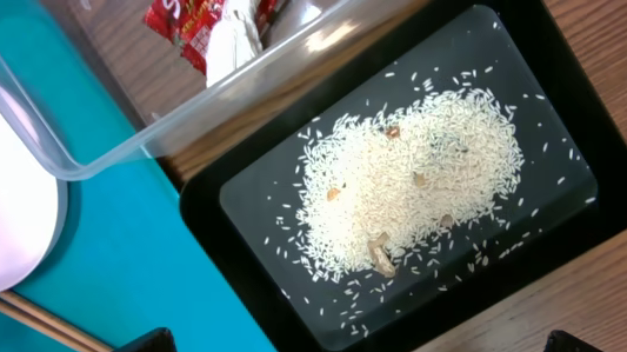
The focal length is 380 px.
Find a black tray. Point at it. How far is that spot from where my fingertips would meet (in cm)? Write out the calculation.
Where the fingertips would meet: pixel (357, 350), depth ≈ 9.5 cm
Black tray: pixel (459, 37), depth ≈ 27.0 cm
Ahead = object depth − fingertip depth = 27.0 − 9.5 = 17.5 cm
Right of the fingertips ≈ 7.2 cm
Down from the fingertips ≈ -15.8 cm
Distance = √(ahead² + right² + down²) = √(17.5² + 7.2² + (-15.8)²) = 24.7 cm
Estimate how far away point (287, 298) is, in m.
0.32
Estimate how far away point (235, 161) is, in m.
0.29
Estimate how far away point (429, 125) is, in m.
0.28
